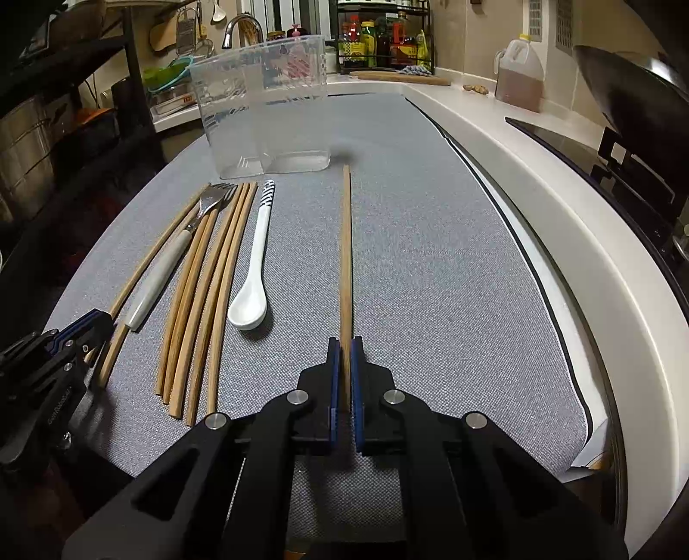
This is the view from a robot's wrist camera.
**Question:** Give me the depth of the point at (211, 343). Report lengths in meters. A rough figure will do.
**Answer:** 0.14 meters.

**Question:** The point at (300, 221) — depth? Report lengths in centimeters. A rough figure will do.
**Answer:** 21 centimeters.

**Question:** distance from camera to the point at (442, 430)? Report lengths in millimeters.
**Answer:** 63 millimeters.

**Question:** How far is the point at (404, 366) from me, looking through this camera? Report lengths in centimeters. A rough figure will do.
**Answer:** 12 centimeters.

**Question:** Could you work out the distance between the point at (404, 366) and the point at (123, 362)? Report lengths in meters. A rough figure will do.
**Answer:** 0.18 meters.

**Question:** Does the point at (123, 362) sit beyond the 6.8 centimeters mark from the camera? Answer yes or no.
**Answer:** Yes.

